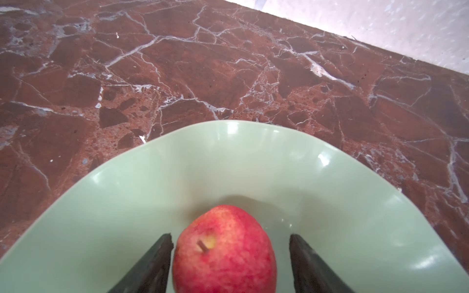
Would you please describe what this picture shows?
A red, round fruit that looks like an apple sits in a pale green bowl on a reddish-brown marbled surface, with two dark gripper tips on either side of the fruit.
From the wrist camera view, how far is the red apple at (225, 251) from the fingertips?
Approx. 0.014 metres.
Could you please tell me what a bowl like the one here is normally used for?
It is normally used for holding or serving food.
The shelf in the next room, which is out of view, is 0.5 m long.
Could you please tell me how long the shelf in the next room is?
The shelf in the next room is 0.5 m long.
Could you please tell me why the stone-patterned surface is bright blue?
It's actually reddish-brown, not blue.
